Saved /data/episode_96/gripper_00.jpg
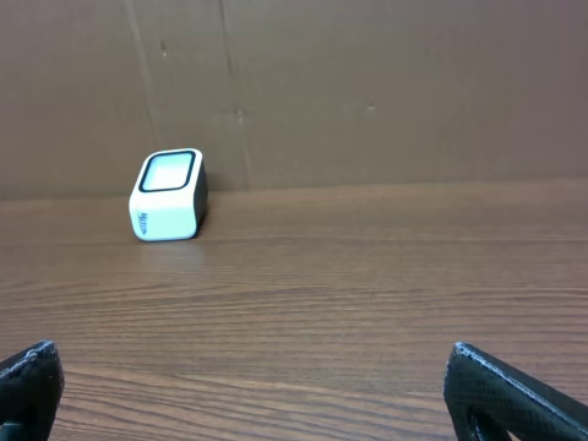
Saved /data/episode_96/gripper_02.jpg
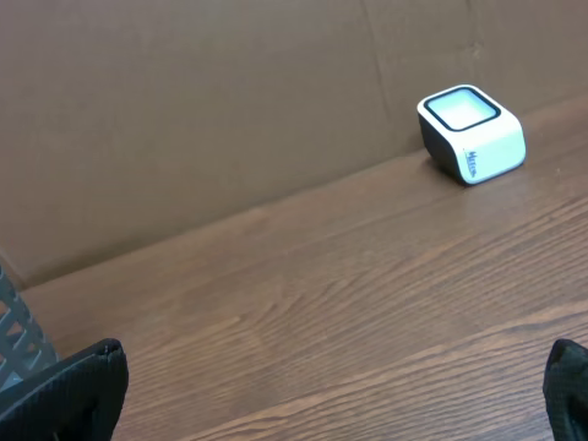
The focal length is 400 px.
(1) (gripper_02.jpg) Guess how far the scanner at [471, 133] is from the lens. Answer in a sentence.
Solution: It's 18.6 inches away.
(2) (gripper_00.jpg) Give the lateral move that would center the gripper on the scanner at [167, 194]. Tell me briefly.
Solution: Close to 4.5 inches to the left.
